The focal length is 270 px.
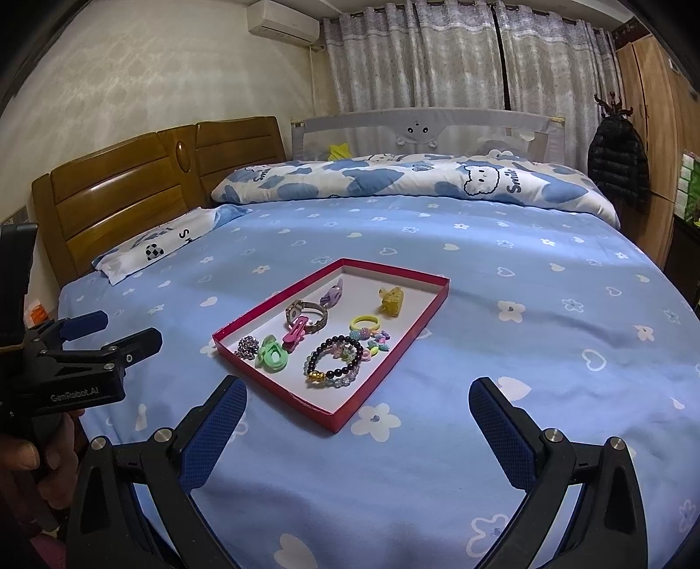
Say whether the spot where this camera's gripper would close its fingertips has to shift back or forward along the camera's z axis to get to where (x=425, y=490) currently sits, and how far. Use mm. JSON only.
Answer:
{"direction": "forward", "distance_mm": 32}

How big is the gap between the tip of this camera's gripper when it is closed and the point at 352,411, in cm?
11.8

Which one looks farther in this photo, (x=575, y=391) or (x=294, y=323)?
(x=294, y=323)

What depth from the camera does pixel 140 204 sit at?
94.7cm

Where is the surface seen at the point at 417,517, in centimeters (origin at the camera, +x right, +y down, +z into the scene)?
(4.4, 15.3, 14.2)

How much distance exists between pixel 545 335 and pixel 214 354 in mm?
447

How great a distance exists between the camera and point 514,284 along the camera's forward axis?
41.2 cm

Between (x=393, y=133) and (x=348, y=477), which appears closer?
(x=348, y=477)

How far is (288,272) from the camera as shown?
0.54 m

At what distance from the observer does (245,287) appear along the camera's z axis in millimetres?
505

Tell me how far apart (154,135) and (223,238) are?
0.86m

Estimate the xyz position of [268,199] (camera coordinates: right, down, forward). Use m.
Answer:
(-0.431, -0.504, 1.229)

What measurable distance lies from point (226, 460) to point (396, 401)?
0.556 ft

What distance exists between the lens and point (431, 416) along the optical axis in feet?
0.72

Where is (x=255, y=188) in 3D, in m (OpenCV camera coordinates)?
(-0.522, -0.588, 1.266)

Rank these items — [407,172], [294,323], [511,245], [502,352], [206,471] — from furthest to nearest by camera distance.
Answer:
[407,172] → [511,245] → [294,323] → [502,352] → [206,471]

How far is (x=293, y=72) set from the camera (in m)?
1.72

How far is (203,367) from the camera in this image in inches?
11.96

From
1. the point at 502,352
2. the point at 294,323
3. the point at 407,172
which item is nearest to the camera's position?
the point at 502,352

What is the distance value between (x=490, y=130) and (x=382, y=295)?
5.107 ft

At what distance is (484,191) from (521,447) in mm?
1089

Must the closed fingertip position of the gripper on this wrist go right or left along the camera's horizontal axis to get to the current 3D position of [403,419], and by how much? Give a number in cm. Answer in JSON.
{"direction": "right", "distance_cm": 4.3}

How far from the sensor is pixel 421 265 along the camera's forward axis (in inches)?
19.70

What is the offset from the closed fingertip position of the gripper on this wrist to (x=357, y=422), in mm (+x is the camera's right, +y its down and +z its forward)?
(1, 72, 96)

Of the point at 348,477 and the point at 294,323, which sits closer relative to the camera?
the point at 348,477

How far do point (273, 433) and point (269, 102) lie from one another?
7.387 feet

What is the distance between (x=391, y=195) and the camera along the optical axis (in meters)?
1.05
